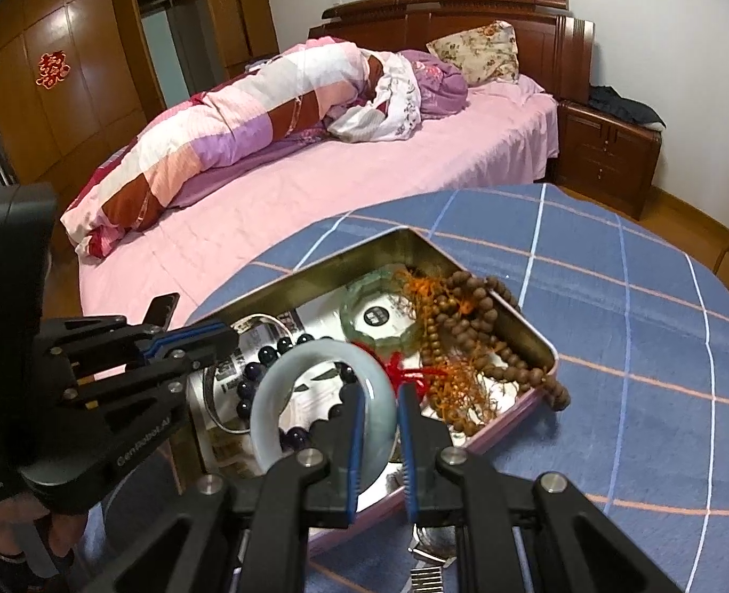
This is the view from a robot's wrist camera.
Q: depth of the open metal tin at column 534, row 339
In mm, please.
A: 156
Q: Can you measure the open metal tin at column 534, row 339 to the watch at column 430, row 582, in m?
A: 0.139
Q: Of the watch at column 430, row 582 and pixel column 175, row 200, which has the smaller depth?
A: watch at column 430, row 582
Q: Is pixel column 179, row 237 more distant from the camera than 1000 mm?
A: nope
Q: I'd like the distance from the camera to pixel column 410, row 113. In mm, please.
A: 882
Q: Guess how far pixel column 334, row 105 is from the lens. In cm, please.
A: 88.5
